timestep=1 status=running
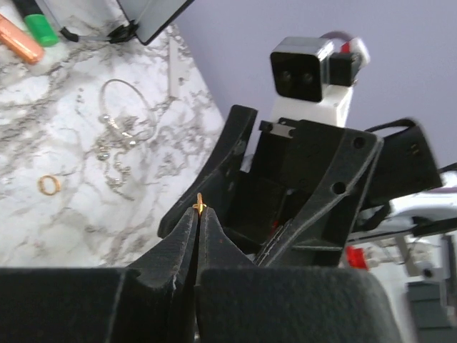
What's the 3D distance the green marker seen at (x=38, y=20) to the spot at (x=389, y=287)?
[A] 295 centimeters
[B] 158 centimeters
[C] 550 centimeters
[A] 295 centimeters
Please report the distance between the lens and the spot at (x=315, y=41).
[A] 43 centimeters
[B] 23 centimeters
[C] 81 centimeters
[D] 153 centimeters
[B] 23 centimeters
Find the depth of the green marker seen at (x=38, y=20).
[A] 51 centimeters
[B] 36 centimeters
[B] 36 centimeters
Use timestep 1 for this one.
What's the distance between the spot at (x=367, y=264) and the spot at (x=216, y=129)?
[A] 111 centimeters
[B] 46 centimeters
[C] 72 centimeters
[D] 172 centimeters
[A] 111 centimeters
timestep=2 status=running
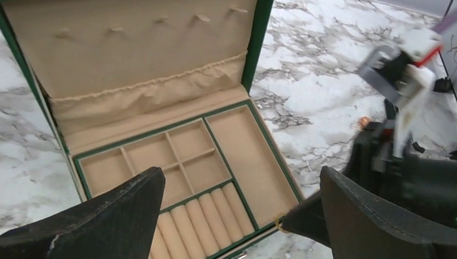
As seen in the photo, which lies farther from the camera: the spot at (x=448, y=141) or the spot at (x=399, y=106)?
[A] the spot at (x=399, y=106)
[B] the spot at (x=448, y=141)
[B] the spot at (x=448, y=141)
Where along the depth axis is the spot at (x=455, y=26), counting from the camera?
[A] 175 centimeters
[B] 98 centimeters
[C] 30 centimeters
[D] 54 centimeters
[D] 54 centimeters
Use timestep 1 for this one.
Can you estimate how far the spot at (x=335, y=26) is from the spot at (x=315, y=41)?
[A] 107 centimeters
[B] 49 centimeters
[B] 49 centimeters
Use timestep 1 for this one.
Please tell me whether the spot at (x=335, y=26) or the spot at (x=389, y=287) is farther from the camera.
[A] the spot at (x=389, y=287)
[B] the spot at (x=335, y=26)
[A] the spot at (x=389, y=287)
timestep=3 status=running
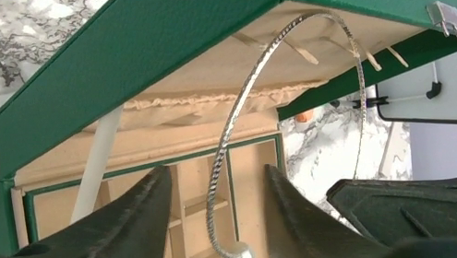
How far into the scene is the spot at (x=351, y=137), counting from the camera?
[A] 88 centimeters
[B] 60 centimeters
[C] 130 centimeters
[B] 60 centimeters
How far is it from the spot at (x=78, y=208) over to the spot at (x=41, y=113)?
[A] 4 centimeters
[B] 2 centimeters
[A] 4 centimeters
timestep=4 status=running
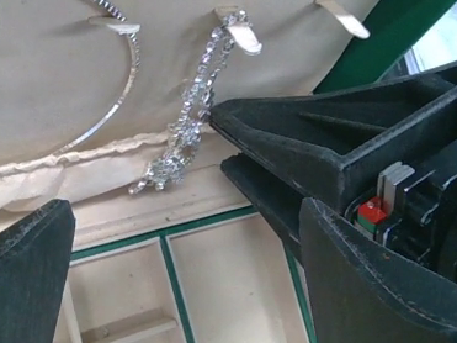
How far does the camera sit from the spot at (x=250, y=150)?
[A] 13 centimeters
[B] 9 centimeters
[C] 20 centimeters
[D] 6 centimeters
[C] 20 centimeters
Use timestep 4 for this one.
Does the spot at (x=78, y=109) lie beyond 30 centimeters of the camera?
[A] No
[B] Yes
[A] No
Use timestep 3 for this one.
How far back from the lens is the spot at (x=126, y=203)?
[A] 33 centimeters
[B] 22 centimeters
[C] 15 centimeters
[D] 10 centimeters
[D] 10 centimeters
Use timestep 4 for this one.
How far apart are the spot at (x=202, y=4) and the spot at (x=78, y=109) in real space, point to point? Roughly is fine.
6 centimeters.
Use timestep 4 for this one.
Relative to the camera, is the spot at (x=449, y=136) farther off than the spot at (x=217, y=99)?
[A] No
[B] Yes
[A] No
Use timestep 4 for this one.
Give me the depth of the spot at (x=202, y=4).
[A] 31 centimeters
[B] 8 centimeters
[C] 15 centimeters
[C] 15 centimeters
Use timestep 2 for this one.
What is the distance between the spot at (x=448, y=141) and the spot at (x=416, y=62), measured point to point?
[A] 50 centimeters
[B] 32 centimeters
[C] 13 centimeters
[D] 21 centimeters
[A] 50 centimeters
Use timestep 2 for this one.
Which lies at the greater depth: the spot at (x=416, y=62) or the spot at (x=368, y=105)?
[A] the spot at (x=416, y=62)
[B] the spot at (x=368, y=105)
[B] the spot at (x=368, y=105)
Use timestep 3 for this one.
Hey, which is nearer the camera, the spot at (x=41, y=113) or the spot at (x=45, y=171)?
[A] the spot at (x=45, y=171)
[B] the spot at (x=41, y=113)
[B] the spot at (x=41, y=113)
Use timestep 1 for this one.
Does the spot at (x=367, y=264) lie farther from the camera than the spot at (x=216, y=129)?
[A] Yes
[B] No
[A] Yes
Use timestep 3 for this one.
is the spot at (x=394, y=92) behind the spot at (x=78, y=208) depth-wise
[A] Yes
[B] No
[A] Yes
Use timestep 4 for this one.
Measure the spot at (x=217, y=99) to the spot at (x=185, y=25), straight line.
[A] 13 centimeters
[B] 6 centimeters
[B] 6 centimeters
